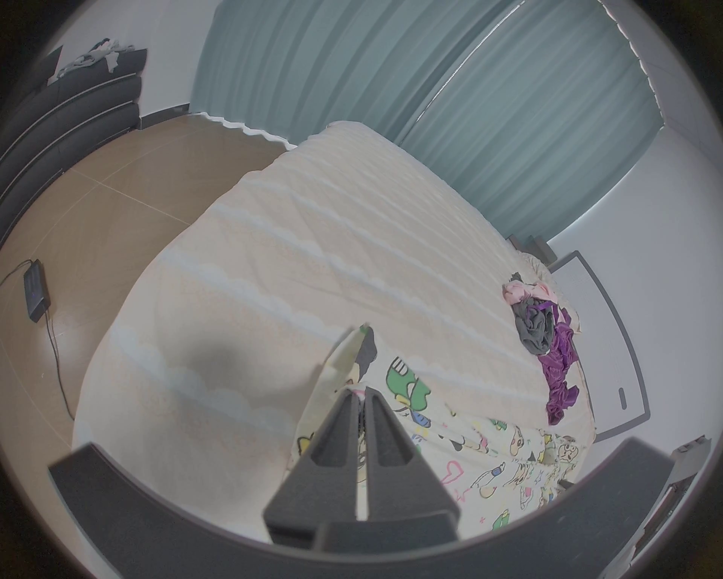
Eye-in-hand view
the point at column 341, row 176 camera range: 32.6 centimetres
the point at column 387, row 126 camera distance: 102.7 centimetres
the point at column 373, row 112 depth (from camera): 97.2 centimetres
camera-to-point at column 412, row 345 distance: 19.4 centimetres
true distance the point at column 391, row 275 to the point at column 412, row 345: 8.8 centimetres
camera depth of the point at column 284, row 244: 18.1 centimetres
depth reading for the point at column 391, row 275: 23.8 centimetres
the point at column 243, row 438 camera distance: 8.6 centimetres
